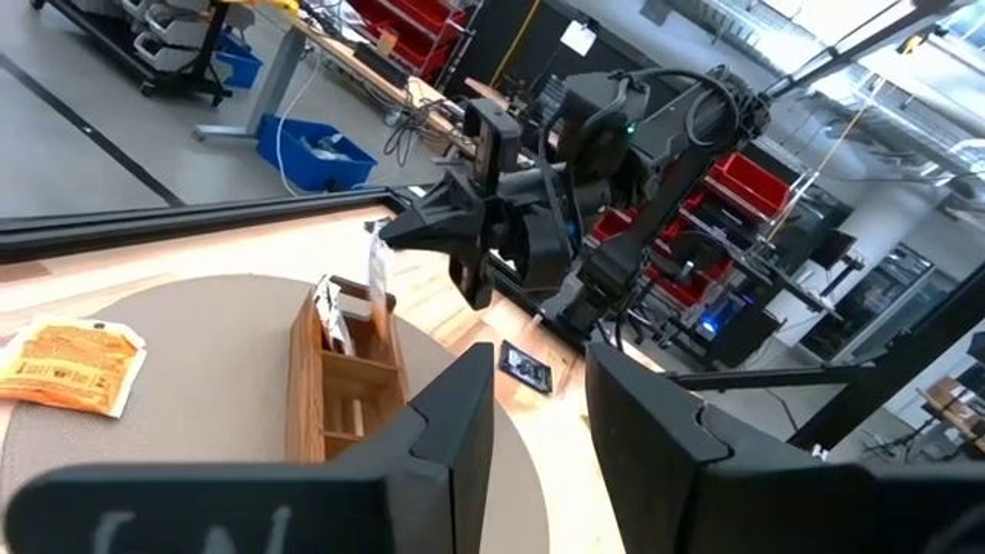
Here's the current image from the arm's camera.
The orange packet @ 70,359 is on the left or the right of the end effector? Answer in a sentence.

That's left.

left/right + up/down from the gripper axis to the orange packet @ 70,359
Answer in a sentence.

Move 10.5 inches to the left and 3.6 inches down.

